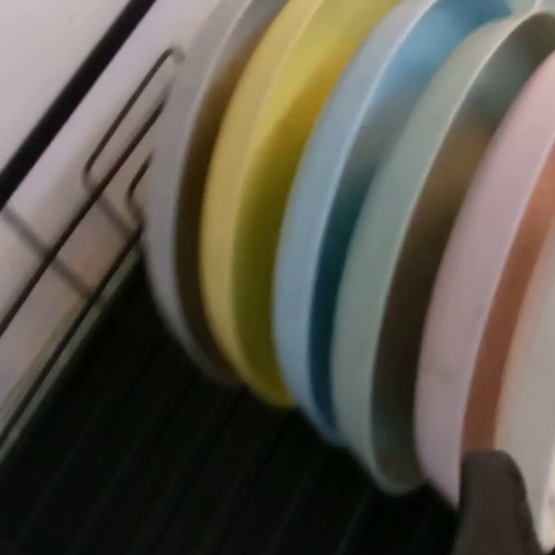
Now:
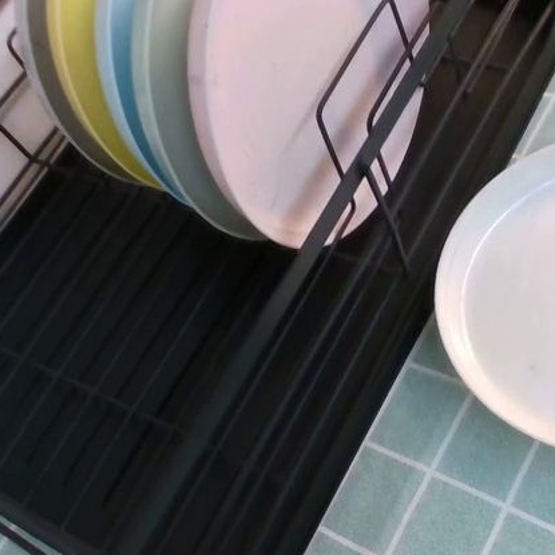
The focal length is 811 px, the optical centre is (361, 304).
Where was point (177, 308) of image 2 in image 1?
[283, 503]
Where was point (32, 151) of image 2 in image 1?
[89, 286]
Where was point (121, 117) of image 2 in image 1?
[296, 371]
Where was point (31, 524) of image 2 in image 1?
out of view
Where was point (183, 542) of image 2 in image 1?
out of view
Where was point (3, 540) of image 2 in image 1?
out of view
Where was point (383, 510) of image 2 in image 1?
out of view
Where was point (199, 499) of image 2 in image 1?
out of view
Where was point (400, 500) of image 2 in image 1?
out of view
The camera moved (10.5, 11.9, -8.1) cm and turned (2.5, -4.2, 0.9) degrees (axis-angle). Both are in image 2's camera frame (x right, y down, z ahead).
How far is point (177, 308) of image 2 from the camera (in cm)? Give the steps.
Same point in image 1: (283, 503)
Lens distortion: small
With the camera's turn undone = (283, 503) rotated by (-2.5, 4.2, -0.9) degrees = (346, 541)
Parallax in y = 541 - 308 = 233 px
Pixels from centre = 541 - 304 = 237 px
Depth = (focal length * move down - pixels from centre * move ahead) / parallax = (811 * 11.9 - 237 * (-8.1)) / 233 = (9650.9 - (-1919.7)) / 233 = 11570.6 / 233 = 49.7 cm
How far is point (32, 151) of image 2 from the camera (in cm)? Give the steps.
Same point in image 1: (89, 286)
Lens distortion: small
With the camera's turn undone = (89, 286) rotated by (-2.5, 4.2, -0.9) degrees = (154, 325)
Parallax in y = 325 - 151 = 174 px
Pixels from centre = 325 - 304 = 21 px
Depth = (focal length * move down - pixels from centre * move ahead) / parallax = (811 * 11.9 - 21 * (-8.1)) / 174 = (9650.9 - (-170.1)) / 174 = 9821 / 174 = 56.4 cm
